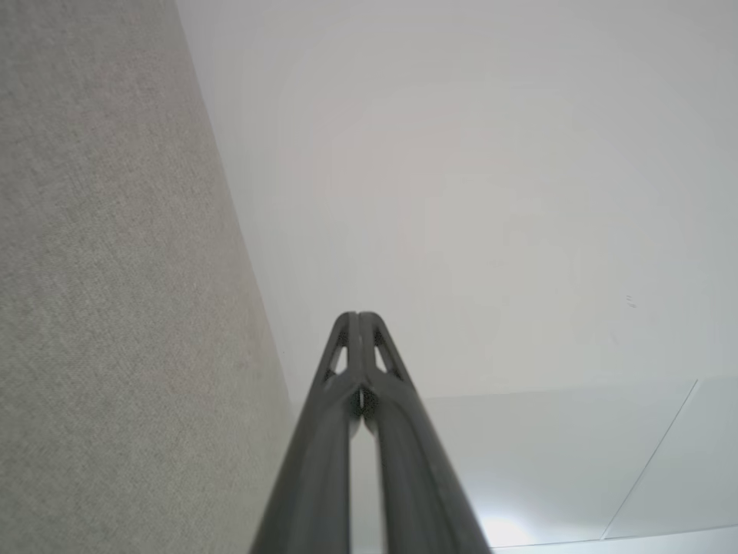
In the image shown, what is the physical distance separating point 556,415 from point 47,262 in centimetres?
90.9

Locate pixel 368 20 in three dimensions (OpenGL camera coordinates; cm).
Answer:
(-0.1, 30.8, -43.4)

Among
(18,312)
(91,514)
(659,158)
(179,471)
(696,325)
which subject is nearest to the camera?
(18,312)

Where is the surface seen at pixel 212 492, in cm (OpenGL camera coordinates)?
(-12.0, -16.5, -28.9)

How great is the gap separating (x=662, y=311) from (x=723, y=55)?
0.375 meters

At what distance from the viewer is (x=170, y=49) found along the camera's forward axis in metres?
0.276

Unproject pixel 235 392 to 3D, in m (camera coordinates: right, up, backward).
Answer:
(-0.122, -0.104, -0.345)

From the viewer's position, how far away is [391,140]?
0.510 meters

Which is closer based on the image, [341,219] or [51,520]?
[51,520]

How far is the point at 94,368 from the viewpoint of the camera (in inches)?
7.17

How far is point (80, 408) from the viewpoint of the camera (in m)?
0.173

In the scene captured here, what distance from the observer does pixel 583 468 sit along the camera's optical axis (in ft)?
3.053

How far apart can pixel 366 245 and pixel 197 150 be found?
0.324m

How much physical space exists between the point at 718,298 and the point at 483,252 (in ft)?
1.251

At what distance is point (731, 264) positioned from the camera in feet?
1.783

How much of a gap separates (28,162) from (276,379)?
384 mm

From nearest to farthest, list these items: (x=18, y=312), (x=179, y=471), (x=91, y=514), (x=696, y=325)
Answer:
(x=18, y=312) < (x=91, y=514) < (x=179, y=471) < (x=696, y=325)

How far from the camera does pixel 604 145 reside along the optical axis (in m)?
0.472

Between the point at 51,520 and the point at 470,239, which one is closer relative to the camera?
the point at 51,520

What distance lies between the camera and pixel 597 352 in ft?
2.211

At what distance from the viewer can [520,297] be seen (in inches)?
24.65

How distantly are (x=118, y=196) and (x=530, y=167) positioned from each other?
0.480m

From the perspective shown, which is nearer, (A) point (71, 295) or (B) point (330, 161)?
(A) point (71, 295)
